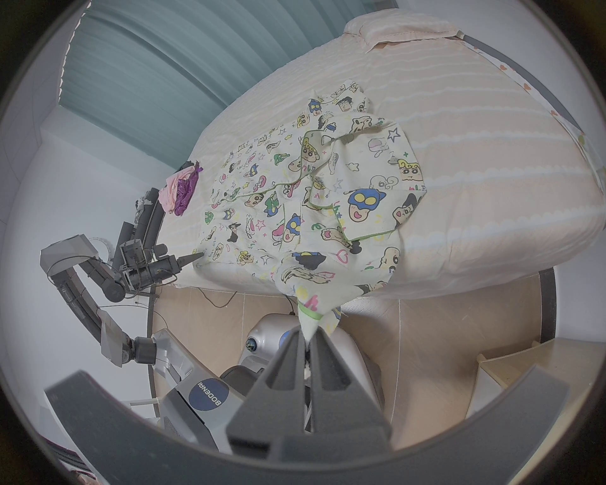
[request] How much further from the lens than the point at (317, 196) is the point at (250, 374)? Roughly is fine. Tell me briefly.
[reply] 6 centimeters, approximately.
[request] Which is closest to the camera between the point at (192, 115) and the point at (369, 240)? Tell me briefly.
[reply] The point at (369, 240), I think.
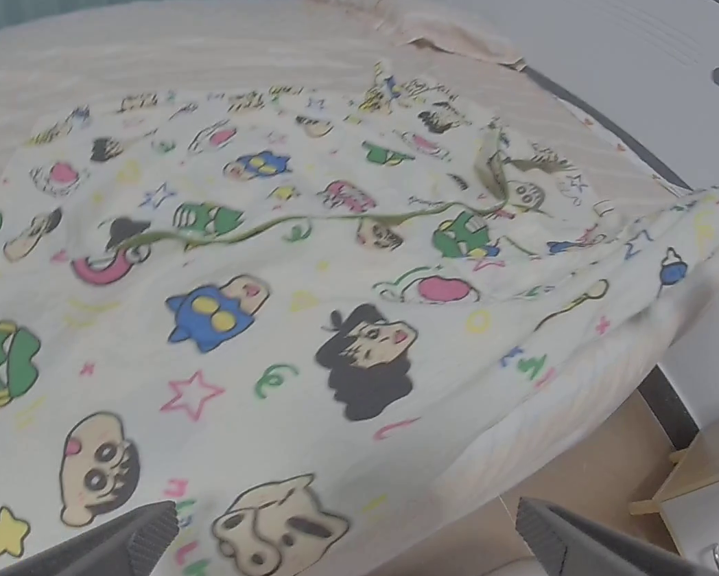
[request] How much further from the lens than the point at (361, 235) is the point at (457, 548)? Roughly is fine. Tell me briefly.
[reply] 25 centimeters, approximately.
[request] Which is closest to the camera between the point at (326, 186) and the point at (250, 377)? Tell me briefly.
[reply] The point at (250, 377), I think.
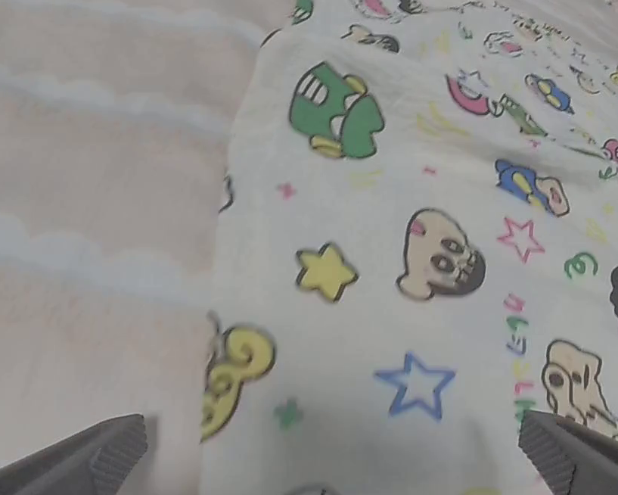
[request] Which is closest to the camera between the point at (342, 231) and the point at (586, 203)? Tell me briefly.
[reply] The point at (342, 231), I think.
